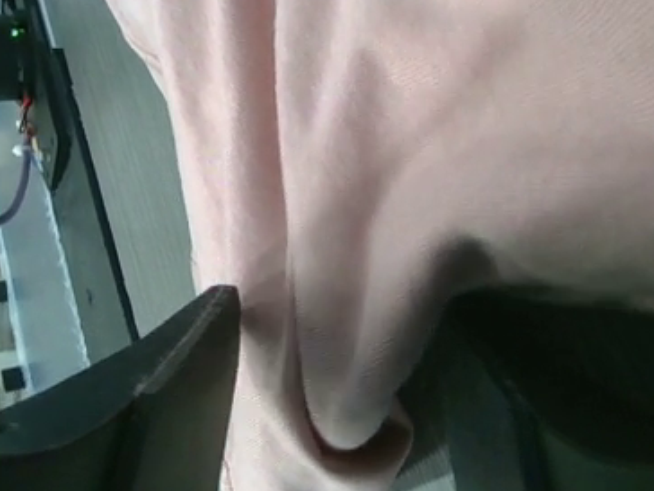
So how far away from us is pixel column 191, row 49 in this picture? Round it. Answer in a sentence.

Measured from the camera, pixel column 191, row 49 is 7 inches away.

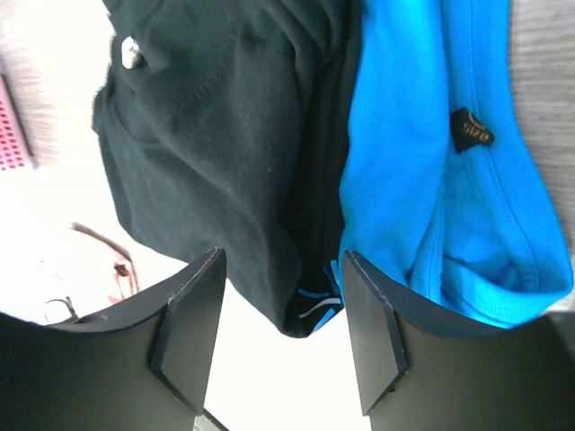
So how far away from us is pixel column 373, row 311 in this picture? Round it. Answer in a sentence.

Measured from the camera, pixel column 373, row 311 is 4 inches away.

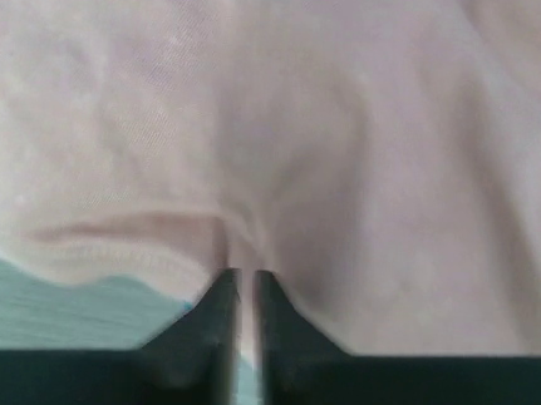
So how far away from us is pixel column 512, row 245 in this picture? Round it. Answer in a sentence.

Measured from the camera, pixel column 512, row 245 is 5 inches away.

